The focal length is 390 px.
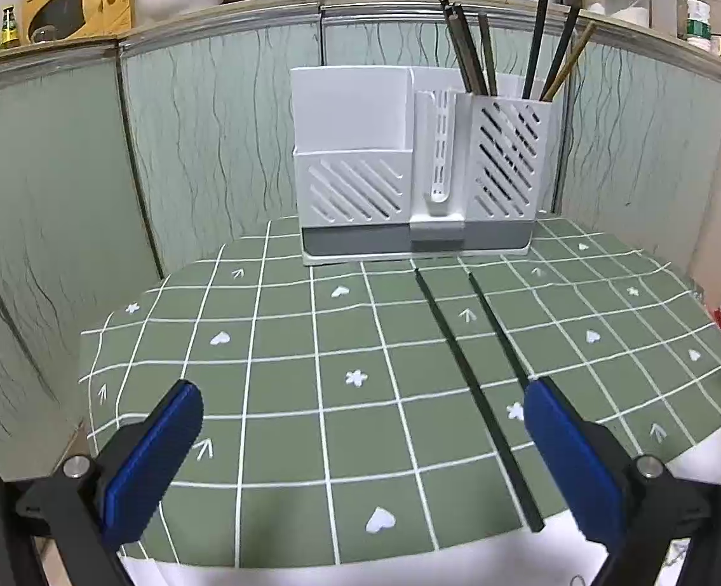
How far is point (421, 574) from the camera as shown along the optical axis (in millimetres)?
148

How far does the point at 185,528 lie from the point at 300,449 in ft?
0.269

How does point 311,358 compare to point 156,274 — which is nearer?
point 311,358

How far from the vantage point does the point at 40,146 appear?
1.530ft

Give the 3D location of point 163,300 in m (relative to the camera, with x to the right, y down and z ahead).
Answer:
(-0.180, 0.009, 0.325)

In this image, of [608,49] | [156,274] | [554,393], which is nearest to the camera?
[554,393]

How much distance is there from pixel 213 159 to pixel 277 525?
72.9 cm

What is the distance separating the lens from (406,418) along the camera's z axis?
0.229m

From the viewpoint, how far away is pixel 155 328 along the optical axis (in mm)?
293

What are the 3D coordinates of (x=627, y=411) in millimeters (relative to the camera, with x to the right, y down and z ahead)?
(184, 84, 215)

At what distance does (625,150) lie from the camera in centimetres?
60.0

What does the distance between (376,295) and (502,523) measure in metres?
0.211

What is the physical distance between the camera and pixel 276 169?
0.732 m

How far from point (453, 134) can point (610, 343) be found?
224mm

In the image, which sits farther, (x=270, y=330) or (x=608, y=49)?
(x=608, y=49)

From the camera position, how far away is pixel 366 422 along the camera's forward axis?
0.227 meters

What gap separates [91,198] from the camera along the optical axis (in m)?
0.627

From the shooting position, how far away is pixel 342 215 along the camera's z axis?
1.155 feet

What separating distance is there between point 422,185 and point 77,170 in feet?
2.139

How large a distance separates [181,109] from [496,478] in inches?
31.63

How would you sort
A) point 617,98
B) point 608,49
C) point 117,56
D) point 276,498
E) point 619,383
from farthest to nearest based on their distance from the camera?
point 117,56 > point 617,98 > point 608,49 > point 619,383 > point 276,498

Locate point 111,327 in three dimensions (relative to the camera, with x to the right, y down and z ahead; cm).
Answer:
(-22.2, 3.3, 29.7)

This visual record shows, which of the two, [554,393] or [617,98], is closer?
[554,393]
